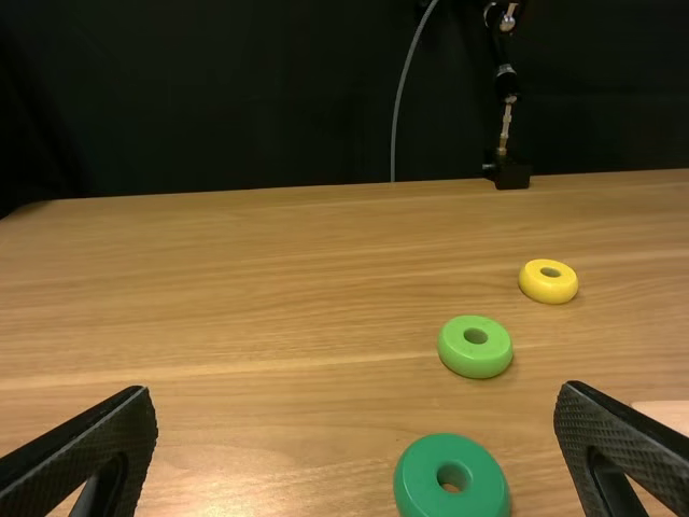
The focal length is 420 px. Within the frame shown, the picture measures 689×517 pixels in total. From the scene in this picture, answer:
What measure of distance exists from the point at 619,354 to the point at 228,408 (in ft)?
0.92

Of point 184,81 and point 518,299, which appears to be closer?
point 518,299

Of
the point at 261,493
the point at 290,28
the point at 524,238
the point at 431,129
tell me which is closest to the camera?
the point at 261,493

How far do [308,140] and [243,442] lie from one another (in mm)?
504

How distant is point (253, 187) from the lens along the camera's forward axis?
691 millimetres

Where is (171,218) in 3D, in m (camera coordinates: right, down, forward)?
(-0.222, -0.048, 0.529)

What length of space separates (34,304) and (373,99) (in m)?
0.50

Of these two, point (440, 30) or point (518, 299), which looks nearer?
point (518, 299)

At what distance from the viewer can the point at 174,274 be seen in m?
0.42

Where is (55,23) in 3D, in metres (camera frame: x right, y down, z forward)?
(-0.392, -0.312, 0.559)

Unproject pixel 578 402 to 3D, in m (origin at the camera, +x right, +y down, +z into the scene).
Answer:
(0.041, 0.026, 0.073)

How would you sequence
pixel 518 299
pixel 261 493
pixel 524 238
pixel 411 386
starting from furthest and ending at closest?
pixel 524 238, pixel 518 299, pixel 411 386, pixel 261 493

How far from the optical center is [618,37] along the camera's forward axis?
0.62 metres

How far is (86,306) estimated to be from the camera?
1.223 ft

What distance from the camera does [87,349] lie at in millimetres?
325

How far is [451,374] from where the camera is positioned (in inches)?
11.59

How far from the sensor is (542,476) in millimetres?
229

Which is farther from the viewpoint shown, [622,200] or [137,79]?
[137,79]

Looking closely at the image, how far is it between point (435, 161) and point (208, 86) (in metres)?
0.37

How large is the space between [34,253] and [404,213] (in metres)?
0.42

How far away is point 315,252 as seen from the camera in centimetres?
44.6

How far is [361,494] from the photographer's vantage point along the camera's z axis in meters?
0.22

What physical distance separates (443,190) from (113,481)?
56.1 cm
